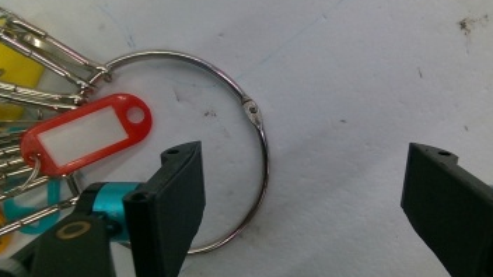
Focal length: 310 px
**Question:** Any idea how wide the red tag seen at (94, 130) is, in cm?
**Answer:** approximately 2.1 centimetres

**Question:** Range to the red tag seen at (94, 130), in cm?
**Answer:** approximately 11.9 centimetres

